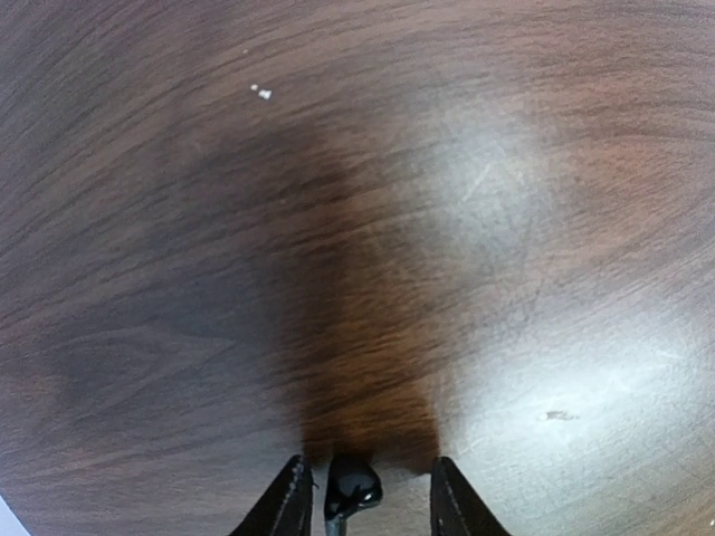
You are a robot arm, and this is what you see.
In this image, the depth of the point at x=251, y=135 is roughly 0.08 meters.
A string stretched from the point at x=98, y=465 to the point at x=528, y=471 would measure 0.15 meters.
Between the point at x=440, y=176 and the point at x=619, y=429, the distance is 0.10 meters.
Straight-line distance, the point at x=617, y=423 to the point at x=251, y=135: 0.13 meters.
In this image, the depth of the point at x=98, y=465 is roughly 0.10 meters.
